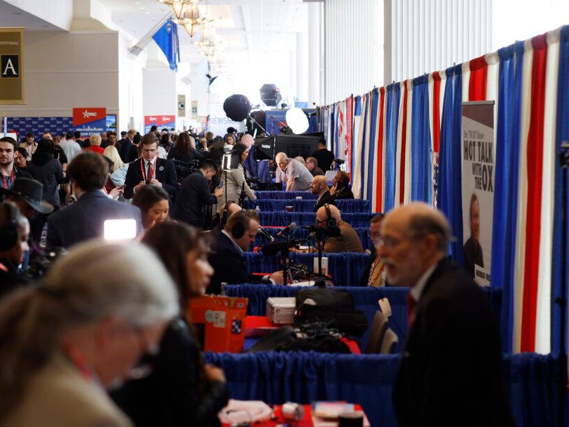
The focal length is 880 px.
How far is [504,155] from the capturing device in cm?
465

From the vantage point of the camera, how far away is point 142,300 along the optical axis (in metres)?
1.26

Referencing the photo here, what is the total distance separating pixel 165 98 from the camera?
45.5 metres

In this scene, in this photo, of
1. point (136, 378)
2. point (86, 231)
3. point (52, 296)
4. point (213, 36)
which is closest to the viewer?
point (52, 296)

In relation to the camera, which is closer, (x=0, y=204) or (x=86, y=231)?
(x=0, y=204)

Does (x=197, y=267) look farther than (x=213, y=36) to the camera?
No

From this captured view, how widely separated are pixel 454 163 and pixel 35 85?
23.3 m

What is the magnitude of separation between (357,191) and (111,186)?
14.1 feet

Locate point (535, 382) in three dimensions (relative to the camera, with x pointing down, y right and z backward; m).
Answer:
(0.75, 1.11, -3.91)

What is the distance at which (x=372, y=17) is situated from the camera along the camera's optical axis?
62.2 ft

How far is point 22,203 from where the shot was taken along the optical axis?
13.5ft

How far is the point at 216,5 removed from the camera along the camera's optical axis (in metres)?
31.9

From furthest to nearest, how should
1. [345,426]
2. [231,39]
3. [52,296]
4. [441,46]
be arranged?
[231,39], [441,46], [345,426], [52,296]

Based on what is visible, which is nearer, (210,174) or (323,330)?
(323,330)

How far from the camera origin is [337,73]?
18401mm

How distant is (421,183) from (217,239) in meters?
2.11

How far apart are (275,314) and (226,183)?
5087 millimetres

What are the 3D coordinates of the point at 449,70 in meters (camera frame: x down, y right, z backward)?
(-0.95, 1.10, -5.87)

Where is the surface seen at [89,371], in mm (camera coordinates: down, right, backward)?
(223, -276, -1256)

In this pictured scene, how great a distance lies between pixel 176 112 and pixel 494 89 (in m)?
41.9

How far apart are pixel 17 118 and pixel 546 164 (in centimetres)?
2495

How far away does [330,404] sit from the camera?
3.39 meters

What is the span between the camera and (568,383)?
3.56 meters
